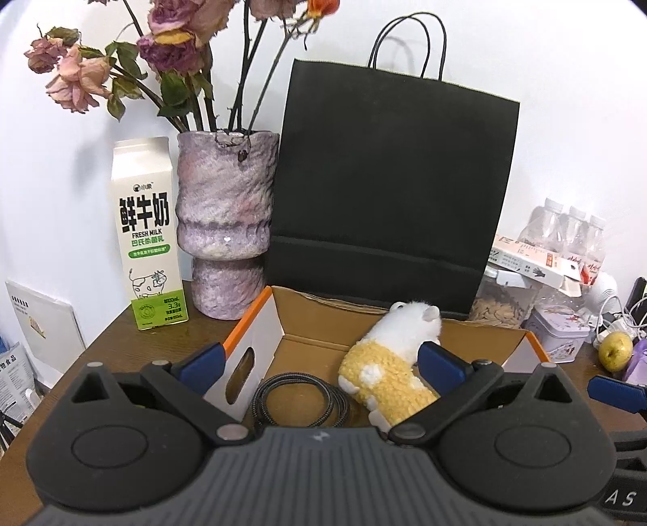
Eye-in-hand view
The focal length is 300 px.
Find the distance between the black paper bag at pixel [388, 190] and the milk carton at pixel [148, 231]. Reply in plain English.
Looks like 26.9 centimeters.

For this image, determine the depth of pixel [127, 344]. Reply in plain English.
Depth: 30.9 centimeters.

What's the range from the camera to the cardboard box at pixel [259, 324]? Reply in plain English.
Looks like 30.3 centimeters.

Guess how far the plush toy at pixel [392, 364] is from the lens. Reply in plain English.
It's roughly 25.5 centimeters from the lens.

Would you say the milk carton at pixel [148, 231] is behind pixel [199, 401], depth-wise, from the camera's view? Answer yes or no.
Yes

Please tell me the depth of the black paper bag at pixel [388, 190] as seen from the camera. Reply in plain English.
Approximately 30.4 centimeters.

